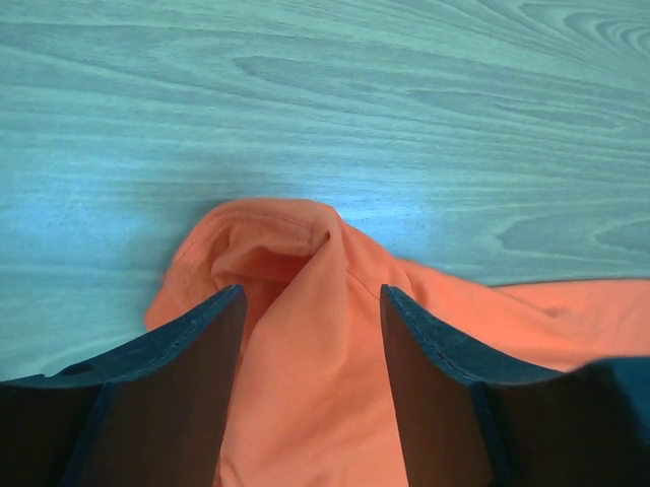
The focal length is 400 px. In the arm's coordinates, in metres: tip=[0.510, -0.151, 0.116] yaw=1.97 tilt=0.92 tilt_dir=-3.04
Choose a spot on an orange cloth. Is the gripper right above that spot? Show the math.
Orange cloth: pixel (312, 423)
Where the gripper would land: (267, 275)
Gap right in the picture ≈ 0.028 m
Gap up in the picture ≈ -0.091 m
Picture right, in the arm's axes = (cos(yaw), sin(yaw)) = (cos(1.97), sin(1.97)) = (-0.389, 0.921)
Picture up, in the arm's axes = (-sin(yaw), cos(yaw)) = (-0.921, -0.389)
Move = gap right × picture right + gap up × picture up = 0.028 × (-0.389, 0.921) + (-0.091) × (-0.921, -0.389) = (0.073, 0.061) m
Target = tip + move = (0.510, -0.151) + (0.073, 0.061) = (0.583, -0.090) m
Length of the move = √(0.073² + 0.061²) = 0.095 m
Lined up (within 0.02 m)? 0.095 ≥ 0.02, so no
